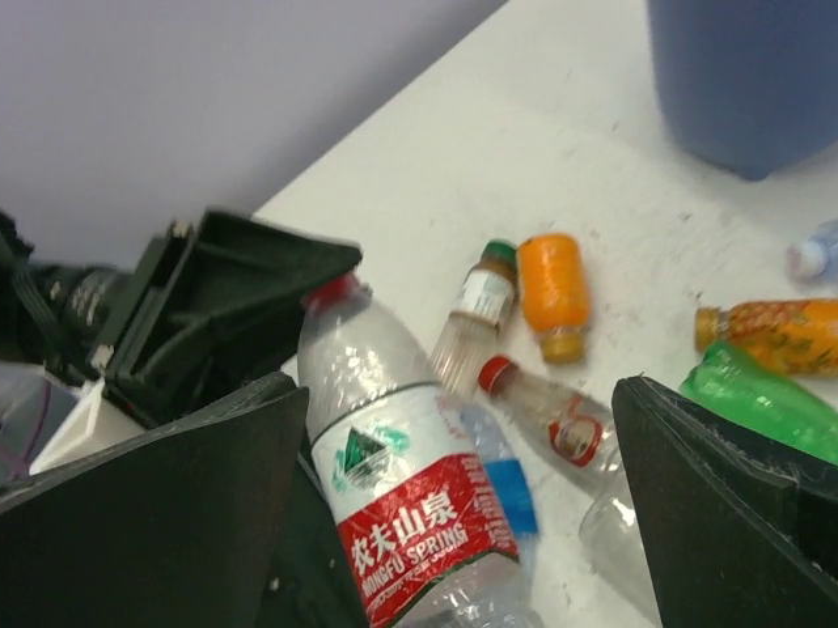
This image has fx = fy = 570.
Tracing a straight line with your finger from the orange bottle at <553, 295> toward the green bottle at <770, 407>, do you move left or right?

right

In a horizontally mirrored copy of this shot, the green bottle at <770, 407> sits on which side of the orange bottle at <553, 295>, right or left?

left

